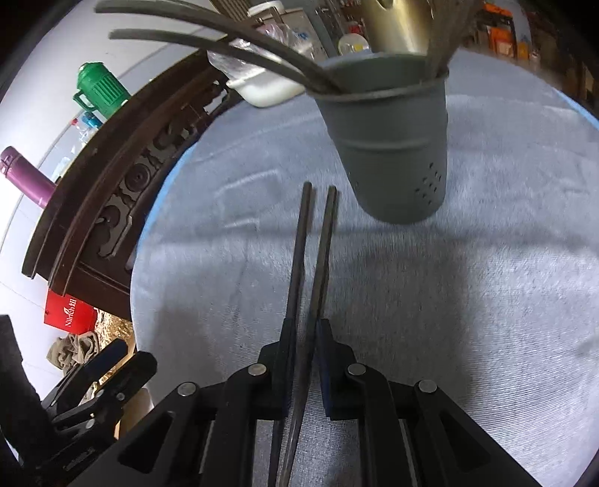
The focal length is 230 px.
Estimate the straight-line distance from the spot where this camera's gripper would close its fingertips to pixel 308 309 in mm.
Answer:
23

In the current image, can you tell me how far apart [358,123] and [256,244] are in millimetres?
134

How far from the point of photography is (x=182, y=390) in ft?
0.20

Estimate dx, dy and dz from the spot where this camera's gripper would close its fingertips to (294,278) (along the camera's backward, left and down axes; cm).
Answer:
(-3.4, 0.8, -2.6)

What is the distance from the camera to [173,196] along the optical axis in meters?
0.33

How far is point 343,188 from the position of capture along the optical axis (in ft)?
0.61

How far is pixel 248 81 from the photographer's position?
287mm

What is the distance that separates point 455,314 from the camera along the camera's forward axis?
0.11 metres

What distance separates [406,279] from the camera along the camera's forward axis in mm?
133

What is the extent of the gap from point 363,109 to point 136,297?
12.96 inches

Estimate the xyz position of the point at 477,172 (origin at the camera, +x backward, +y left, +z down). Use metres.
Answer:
(-0.139, -0.146, -0.077)

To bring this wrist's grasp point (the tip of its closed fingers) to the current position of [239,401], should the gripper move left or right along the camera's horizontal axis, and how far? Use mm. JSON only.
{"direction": "left", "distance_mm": 21}

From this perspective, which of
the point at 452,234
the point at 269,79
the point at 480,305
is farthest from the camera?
the point at 269,79

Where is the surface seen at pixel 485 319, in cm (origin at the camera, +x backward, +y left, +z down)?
(-10.1, -10.7, 3.2)

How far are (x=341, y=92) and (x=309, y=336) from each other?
0.14m

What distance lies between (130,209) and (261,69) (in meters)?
0.36

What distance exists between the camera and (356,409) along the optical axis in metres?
0.07

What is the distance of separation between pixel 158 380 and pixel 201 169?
31.4cm

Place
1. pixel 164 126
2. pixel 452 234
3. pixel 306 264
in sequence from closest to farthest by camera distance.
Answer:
1. pixel 452 234
2. pixel 306 264
3. pixel 164 126

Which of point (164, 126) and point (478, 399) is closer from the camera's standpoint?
point (478, 399)

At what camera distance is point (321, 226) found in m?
0.18

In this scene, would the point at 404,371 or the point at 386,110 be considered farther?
the point at 404,371

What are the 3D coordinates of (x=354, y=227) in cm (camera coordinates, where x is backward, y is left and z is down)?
(-16.5, -3.7, -2.7)

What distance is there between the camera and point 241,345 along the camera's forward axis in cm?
16.0

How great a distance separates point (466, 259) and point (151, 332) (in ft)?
0.99

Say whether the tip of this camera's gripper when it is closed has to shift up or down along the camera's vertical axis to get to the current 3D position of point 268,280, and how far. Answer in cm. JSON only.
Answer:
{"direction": "up", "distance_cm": 2.5}

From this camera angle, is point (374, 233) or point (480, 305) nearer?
point (480, 305)
